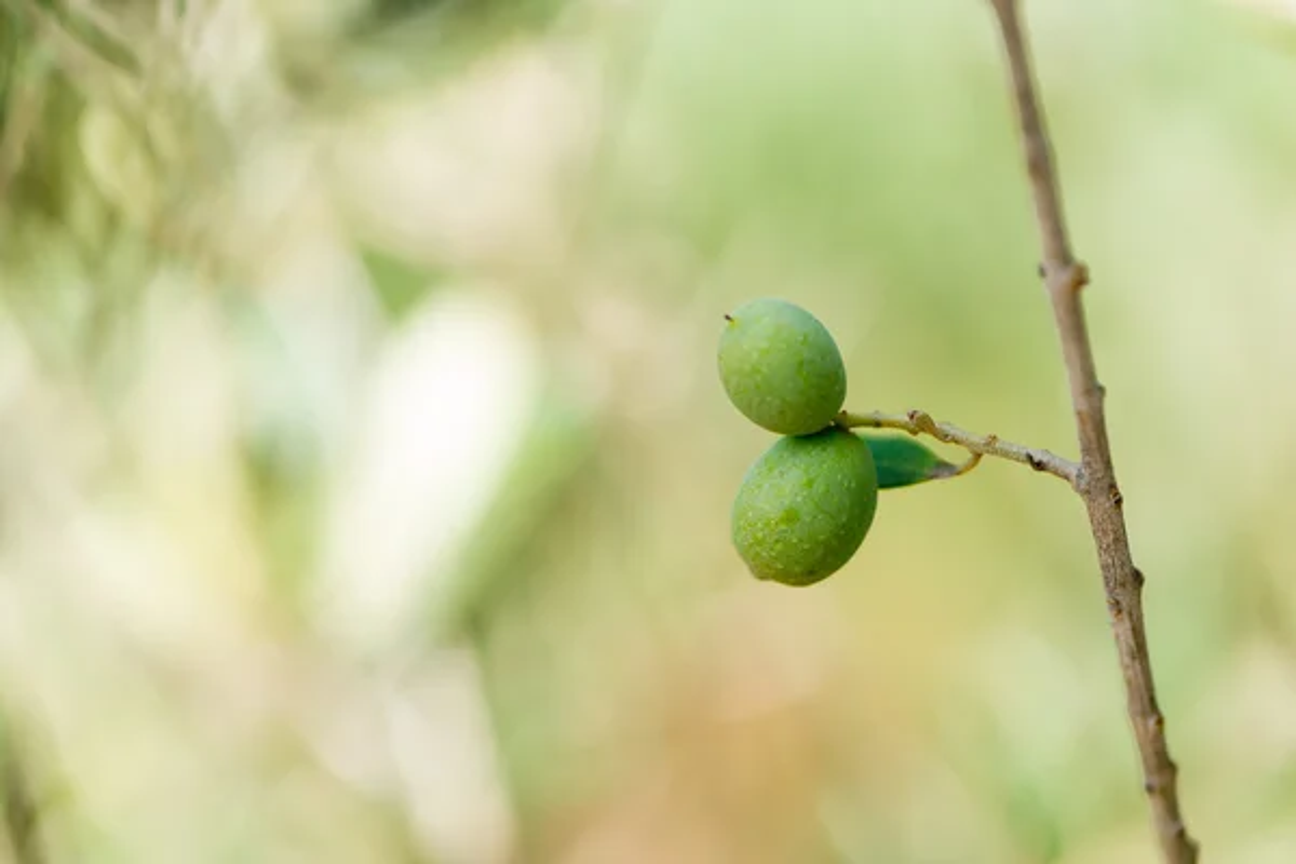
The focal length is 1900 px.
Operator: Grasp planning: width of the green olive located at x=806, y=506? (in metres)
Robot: 0.017 metres
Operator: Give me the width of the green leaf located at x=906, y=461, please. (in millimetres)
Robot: 7 millimetres
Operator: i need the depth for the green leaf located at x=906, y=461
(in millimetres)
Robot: 259 millimetres
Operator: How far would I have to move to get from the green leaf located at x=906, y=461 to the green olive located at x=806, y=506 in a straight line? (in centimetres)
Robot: 2.6 centimetres
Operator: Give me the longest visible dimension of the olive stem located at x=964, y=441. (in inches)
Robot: 1.1 inches
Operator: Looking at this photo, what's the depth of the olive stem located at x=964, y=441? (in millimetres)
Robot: 229 millimetres
